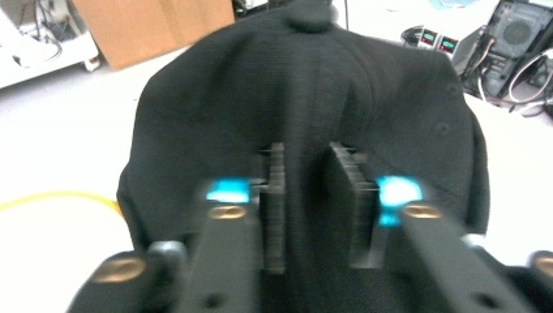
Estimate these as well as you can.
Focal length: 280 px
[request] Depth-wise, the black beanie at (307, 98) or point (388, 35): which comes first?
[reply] The black beanie at (307, 98).
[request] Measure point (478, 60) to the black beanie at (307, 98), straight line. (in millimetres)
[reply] Roughly 1333 mm.
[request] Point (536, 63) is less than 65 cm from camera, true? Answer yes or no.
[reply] No.
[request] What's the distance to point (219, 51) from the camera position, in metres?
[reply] Roughly 0.150 m.
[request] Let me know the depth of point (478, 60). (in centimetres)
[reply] Roughly 113.7 cm.
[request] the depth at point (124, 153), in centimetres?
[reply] Roughly 21.3 cm.
